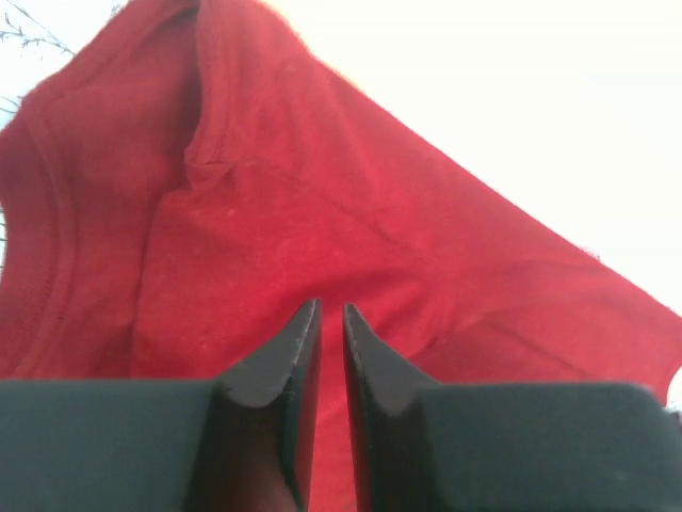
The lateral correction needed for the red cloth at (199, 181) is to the left.
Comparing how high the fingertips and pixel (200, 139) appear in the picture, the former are lower.
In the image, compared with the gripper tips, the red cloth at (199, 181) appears higher.
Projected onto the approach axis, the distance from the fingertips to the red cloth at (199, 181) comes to 48 mm.
